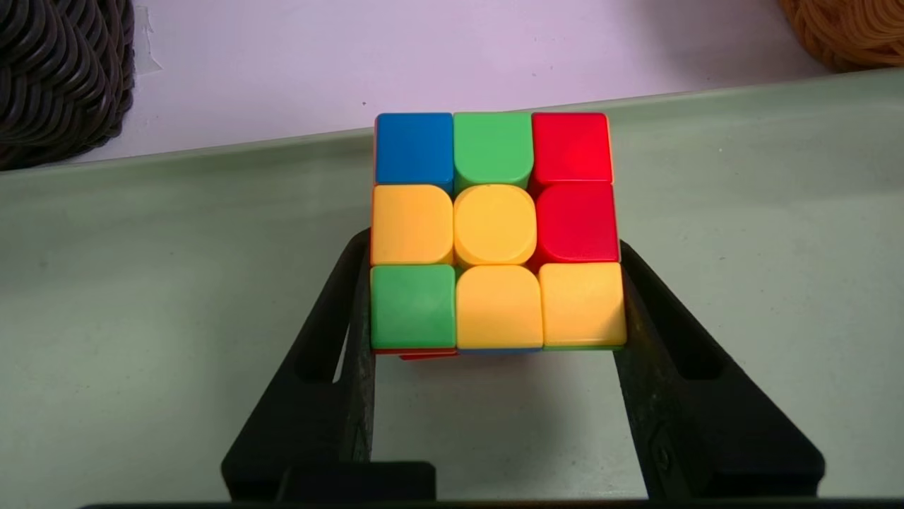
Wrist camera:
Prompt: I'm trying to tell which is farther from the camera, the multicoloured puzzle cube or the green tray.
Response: the green tray

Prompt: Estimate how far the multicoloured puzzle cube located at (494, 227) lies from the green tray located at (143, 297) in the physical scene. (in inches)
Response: about 5.1 inches

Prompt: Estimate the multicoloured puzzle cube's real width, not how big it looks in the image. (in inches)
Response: about 2.2 inches

